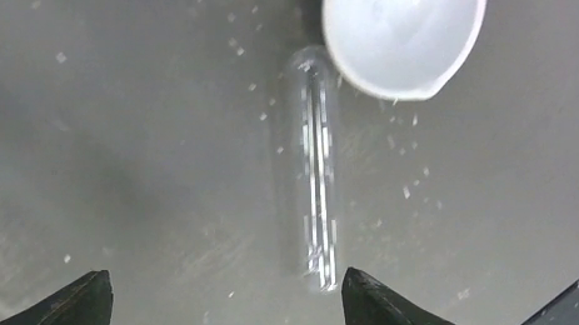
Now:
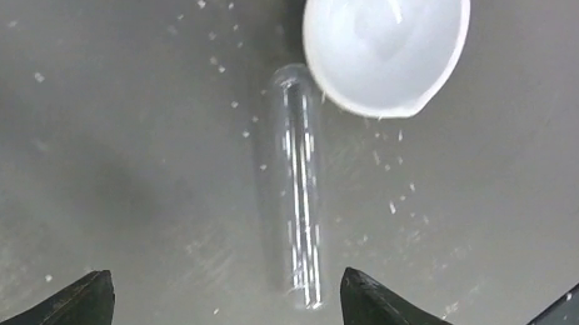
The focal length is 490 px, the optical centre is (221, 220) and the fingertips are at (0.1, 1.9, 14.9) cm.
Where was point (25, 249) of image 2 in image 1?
[43, 230]
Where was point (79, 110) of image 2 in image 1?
[97, 93]
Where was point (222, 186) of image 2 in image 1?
[238, 169]
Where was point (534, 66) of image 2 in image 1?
[548, 52]
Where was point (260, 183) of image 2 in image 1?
[276, 166]
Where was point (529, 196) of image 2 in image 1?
[541, 183]
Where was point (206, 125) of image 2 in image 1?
[224, 108]
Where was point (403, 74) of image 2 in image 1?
[420, 56]
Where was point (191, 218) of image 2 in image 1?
[206, 201]
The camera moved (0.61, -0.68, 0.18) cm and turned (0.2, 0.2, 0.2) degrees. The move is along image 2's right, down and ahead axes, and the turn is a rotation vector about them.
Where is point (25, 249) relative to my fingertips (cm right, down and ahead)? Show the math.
In image 1: (43, 230)
Lens distortion: small
Without the rotation = (43, 230) rotated by (-0.2, -0.2, -0.2) degrees = (41, 232)
Shift in y = 232 - 249 = -17 px
Pixels from centre = 232 - 220 = 12 px
Depth = (focal length · move down - pixels from centre · move ahead) / shift = (490 · (-0.68) - 12 · 0.18) / (-17) = (-333.2 - 2.16) / (-17) = -335.36 / (-17) = 19.7 cm
Right of the camera = (x - centre x) · depth / focal length = (25 - 221) · 19.7 / 490 = -7.9 cm
Down from the camera = (y - centre y) · depth / focal length = (249 - 220) · 19.7 / 490 = 1.2 cm
Offset = (right, down, depth) - fingertips = (-7.9, 1.2, 19.7) - (0.1, 1.9, 14.9) = (-8.0, -0.7, 4.8) cm
Between the fingers? no
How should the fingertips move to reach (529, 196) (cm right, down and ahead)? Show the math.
In image 1: (541, 183)
Lens distortion: small, but the shift is too small to rely on once the turn is undone
Estimated depth ≈ 23.8 cm
Right of the camera = (x - centre x) · depth / focal length = (529 - 221) · 23.8 / 490 = 15.0 cm
Down from the camera = (y - centre y) · depth / focal length = (196 - 220) · 23.8 / 490 = -1.2 cm
Offset = (right, down, depth) - fingertips = (15.0, -1.2, 23.8) - (0.1, 1.9, 14.9) = (14.9, -3.1, 8.9) cm
Between the fingers? no
